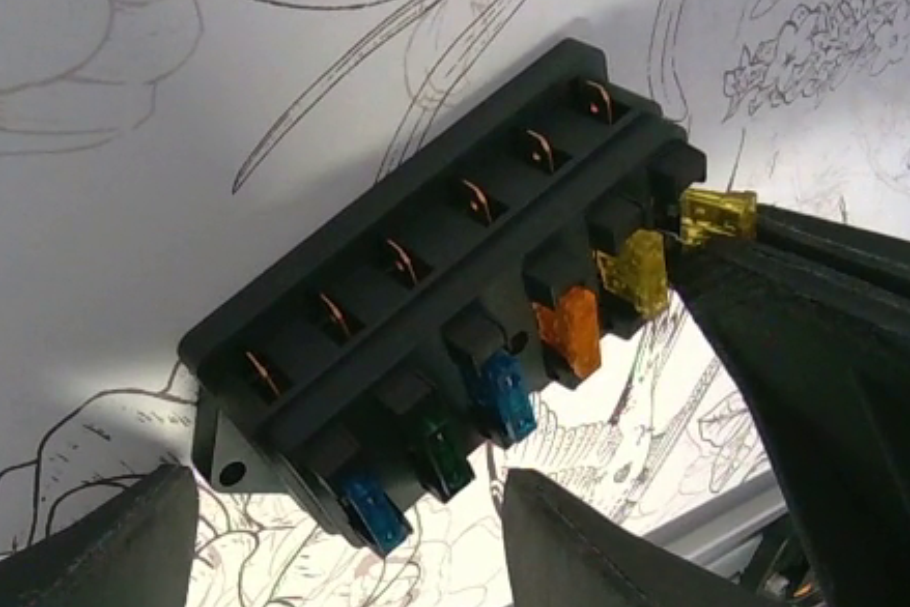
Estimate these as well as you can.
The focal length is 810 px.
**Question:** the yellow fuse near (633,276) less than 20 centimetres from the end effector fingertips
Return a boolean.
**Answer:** true

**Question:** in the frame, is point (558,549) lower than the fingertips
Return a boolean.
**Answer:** true

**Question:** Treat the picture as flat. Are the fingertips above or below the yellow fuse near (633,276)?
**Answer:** below

